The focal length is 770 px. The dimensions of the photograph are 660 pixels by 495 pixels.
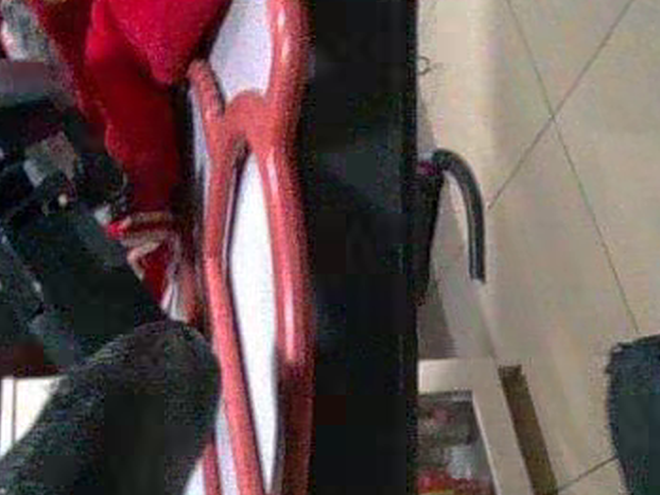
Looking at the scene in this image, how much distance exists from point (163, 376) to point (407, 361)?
0.178 ft

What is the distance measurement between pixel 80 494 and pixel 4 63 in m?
0.186

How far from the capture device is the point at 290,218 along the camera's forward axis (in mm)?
120

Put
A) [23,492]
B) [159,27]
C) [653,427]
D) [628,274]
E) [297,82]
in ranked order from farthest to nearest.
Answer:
1. [628,274]
2. [159,27]
3. [297,82]
4. [653,427]
5. [23,492]

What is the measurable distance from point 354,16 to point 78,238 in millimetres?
110

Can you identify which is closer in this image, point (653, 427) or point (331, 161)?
point (653, 427)

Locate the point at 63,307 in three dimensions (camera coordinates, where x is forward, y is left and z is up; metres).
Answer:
(0.199, 0.069, -0.016)

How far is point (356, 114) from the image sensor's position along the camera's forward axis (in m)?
0.134

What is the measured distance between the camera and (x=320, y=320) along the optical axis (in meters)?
0.131

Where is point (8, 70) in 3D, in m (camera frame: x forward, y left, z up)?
(0.221, 0.090, 0.049)

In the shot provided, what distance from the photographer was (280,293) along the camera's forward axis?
118 millimetres

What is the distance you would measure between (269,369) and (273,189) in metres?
0.046

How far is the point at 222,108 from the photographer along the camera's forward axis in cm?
19.8

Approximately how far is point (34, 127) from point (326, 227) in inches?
4.87

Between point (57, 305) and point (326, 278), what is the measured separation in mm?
97

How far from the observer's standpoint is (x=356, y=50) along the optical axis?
135mm

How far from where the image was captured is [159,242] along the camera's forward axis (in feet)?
0.982

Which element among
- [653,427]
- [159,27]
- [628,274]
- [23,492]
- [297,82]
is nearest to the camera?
[23,492]

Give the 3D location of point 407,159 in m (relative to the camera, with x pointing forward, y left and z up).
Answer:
(0.134, -0.014, 0.015)

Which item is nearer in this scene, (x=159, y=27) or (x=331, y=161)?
(x=331, y=161)

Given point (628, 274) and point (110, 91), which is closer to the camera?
point (110, 91)

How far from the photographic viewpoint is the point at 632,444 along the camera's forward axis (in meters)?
0.093

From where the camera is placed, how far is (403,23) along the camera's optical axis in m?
0.136
